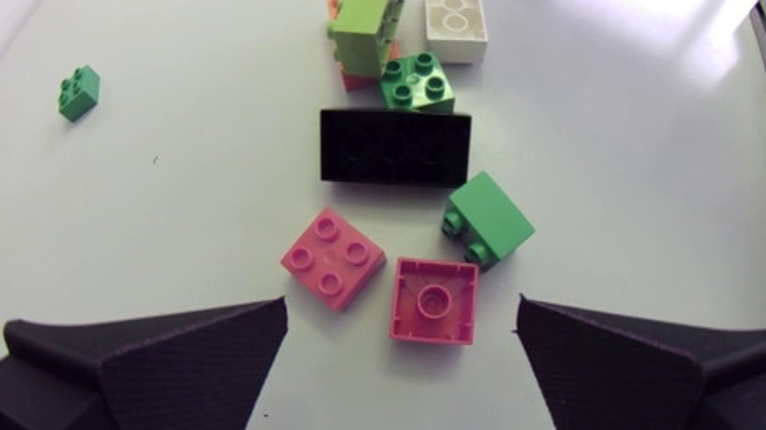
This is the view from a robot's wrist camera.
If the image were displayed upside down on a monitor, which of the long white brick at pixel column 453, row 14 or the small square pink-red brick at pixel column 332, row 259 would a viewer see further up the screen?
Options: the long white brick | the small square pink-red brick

the small square pink-red brick

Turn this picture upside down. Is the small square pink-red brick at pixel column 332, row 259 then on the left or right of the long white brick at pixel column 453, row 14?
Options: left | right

right

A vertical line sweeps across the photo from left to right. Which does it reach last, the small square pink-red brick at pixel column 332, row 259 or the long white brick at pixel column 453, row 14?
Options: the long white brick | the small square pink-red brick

the long white brick

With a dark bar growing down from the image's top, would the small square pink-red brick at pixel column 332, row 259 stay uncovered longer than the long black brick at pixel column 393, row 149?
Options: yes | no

yes

